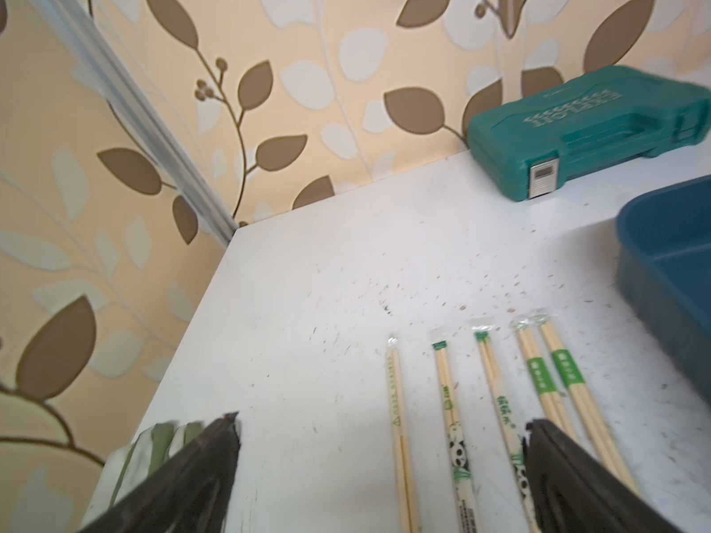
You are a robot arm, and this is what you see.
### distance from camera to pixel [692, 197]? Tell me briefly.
The estimated depth of pixel [692, 197] from the camera is 0.216 meters.

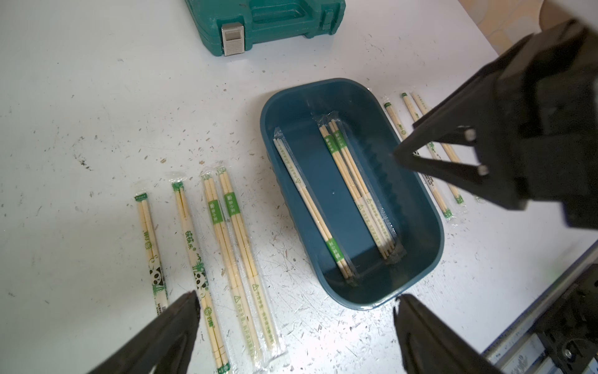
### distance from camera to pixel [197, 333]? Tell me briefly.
The estimated depth of pixel [197, 333] from the camera is 0.220 meters.

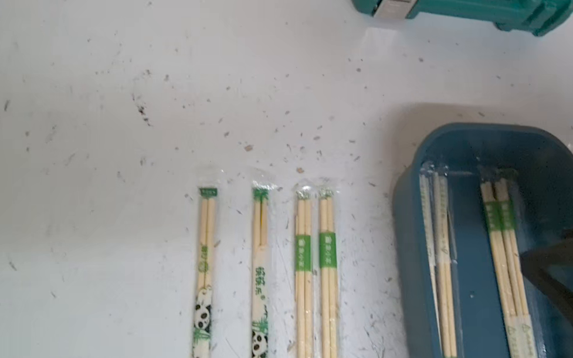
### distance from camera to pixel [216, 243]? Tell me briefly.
The estimated depth of pixel [216, 243] from the camera is 0.301 meters.

